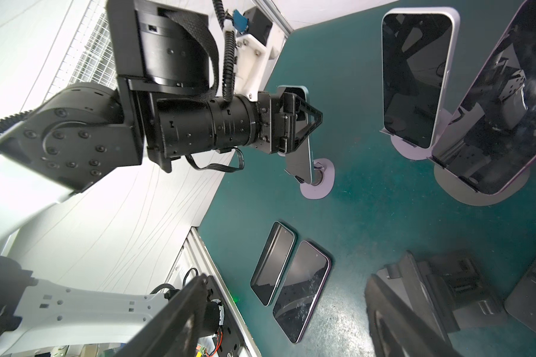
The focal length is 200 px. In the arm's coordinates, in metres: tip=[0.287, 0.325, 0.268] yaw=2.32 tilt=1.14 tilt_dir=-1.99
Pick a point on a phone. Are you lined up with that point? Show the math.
Phone: pixel (309, 268)
Where the gripper would land, going straight down: (408, 291)
Error right in the picture ≈ -0.152 m
Error up in the picture ≈ 0.036 m
Picture right, in the arm's axes = (cos(yaw), sin(yaw)) = (cos(2.32), sin(2.32)) = (-0.681, 0.732)
Picture up, in the arm's axes = (-sin(yaw), cos(yaw)) = (-0.732, -0.681)
Move = error right × picture right + error up × picture up = -0.152 × (-0.681, 0.732) + 0.036 × (-0.732, -0.681) = (0.077, -0.136) m
New position = tip + move = (0.287, 0.325) + (0.077, -0.136) = (0.364, 0.189) m
Distance to move = √(0.077² + (-0.136)²) = 0.156 m
Lined up (within 0.02 m)? 0.156 ≥ 0.02, so no
